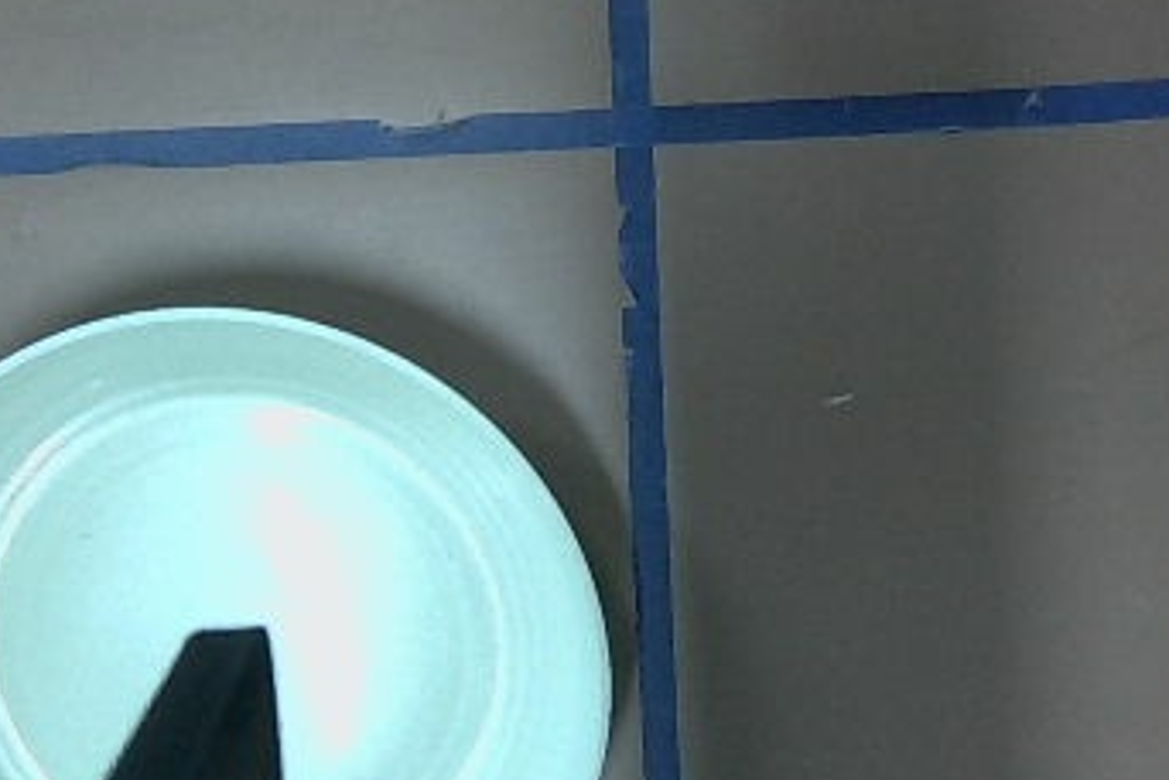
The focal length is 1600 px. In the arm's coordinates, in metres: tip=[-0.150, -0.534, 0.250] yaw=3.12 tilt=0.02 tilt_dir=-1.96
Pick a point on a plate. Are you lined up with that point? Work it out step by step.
Plate: pixel (158, 473)
Going straight down, the gripper lands at: (698, 248)
Gap right in the picture ≈ -0.141 m
Gap up in the picture ≈ -0.056 m
Picture right, in the arm's axes = (cos(yaw), sin(yaw)) = (cos(3.12), sin(3.12)) = (-1.000, 0.022)
Picture up, in the arm's axes = (-sin(yaw), cos(yaw)) = (-0.022, -1.000)
Move = gap right · picture right + gap up · picture up = -0.141 · (-1.000, 0.022) + (-0.056) · (-0.022, -1.000) = (0.142, 0.053) m
Goal = tip + move = (-0.150, -0.534) + (0.142, 0.053) = (-0.008, -0.481) m
Distance to move = √(0.142² + 0.053²) = 0.152 m
Lined up (within 0.02 m)? 0.152 ≥ 0.02, so no
